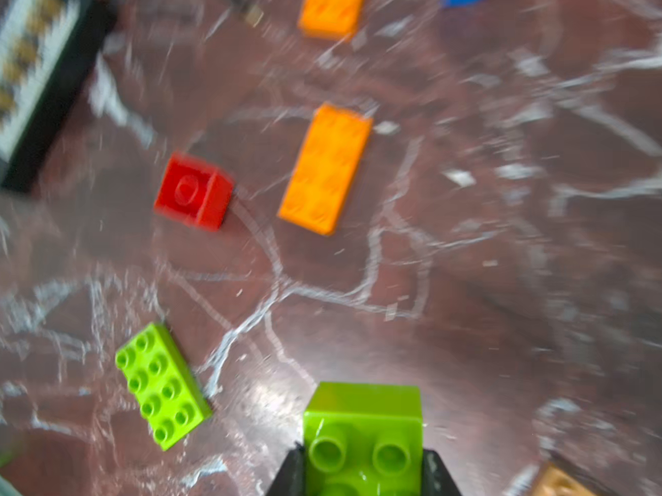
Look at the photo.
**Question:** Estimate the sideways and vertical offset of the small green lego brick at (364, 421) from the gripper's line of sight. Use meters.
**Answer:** 0.000 right, then 0.016 up

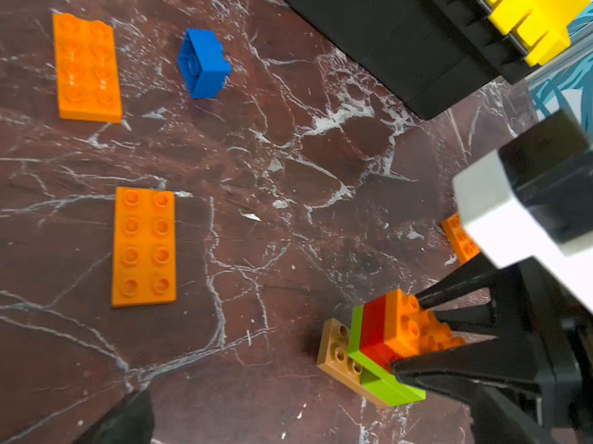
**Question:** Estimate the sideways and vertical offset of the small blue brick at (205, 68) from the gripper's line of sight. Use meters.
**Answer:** 0.068 left, then 0.071 up

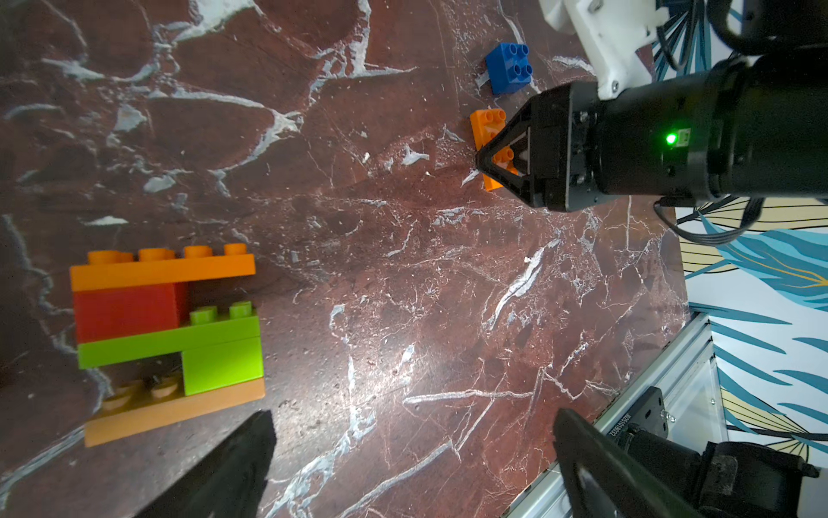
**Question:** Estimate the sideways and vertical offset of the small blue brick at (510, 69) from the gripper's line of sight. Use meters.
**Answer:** 0.086 right, then 0.112 up

